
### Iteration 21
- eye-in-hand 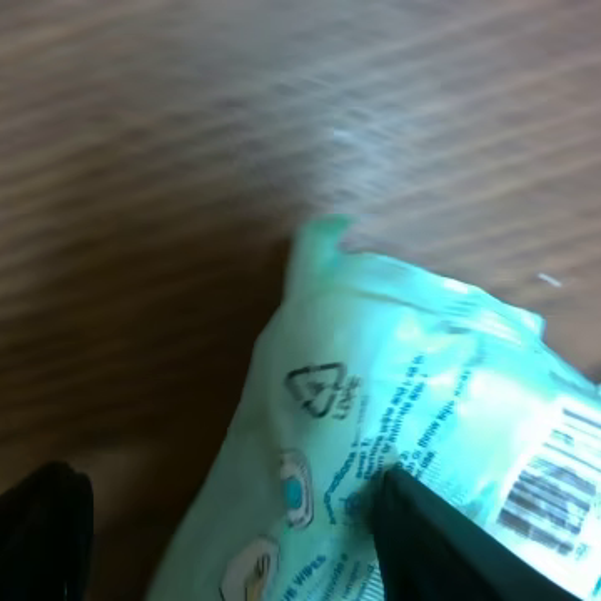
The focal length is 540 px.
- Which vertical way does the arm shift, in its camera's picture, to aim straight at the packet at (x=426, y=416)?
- up

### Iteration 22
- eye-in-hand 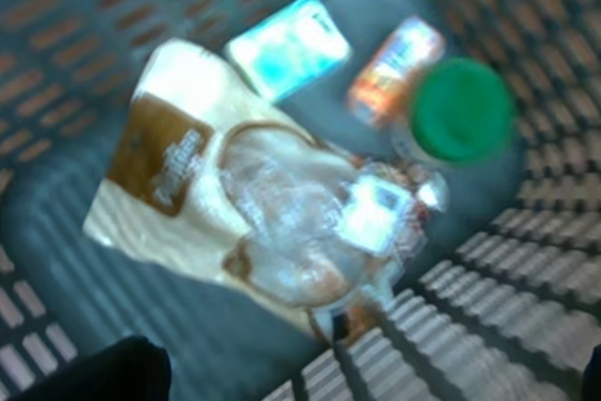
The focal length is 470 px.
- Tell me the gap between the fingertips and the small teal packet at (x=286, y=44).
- approximately 11.5 inches
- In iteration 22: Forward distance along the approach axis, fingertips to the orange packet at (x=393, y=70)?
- approximately 10.4 inches
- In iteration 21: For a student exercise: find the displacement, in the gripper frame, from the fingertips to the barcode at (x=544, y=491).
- right: 2.1 inches, up: 0.2 inches, back: 0.2 inches
